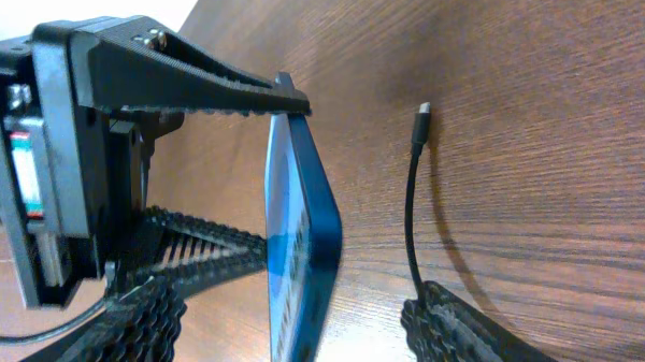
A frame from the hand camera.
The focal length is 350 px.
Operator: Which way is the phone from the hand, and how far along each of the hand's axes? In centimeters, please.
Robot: 0.0 centimeters to the left / 0.6 centimeters down / 0.7 centimeters back
